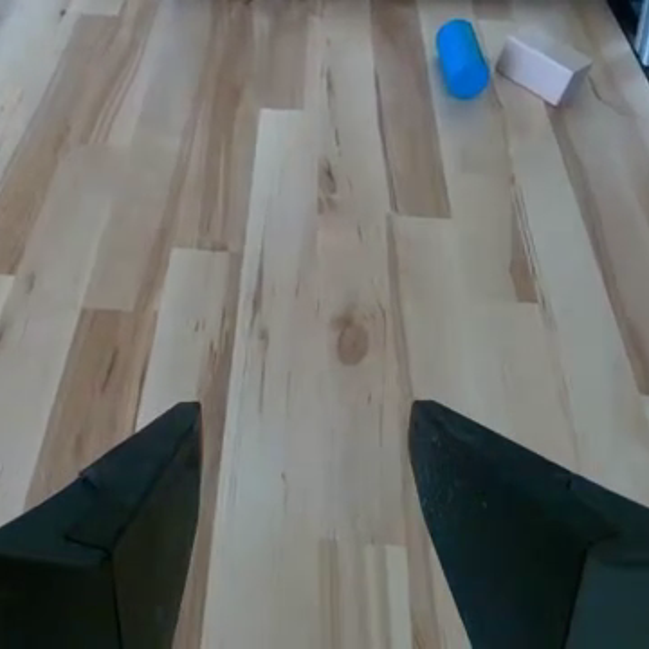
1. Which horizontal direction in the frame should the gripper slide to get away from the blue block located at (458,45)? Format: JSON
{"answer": "left"}
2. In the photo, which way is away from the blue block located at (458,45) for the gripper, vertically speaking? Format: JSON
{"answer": "down"}
